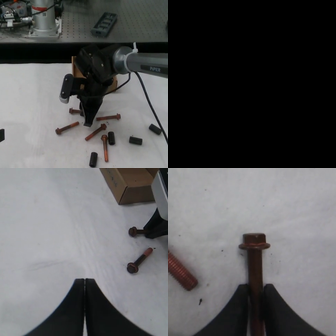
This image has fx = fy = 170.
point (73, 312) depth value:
7.7 centimetres.
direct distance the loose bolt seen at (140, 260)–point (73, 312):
25.5 centimetres.
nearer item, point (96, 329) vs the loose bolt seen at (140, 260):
Point (96, 329).
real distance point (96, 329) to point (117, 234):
29.8 centimetres.
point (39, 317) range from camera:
24.5 centimetres.
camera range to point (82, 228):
34.2 centimetres.
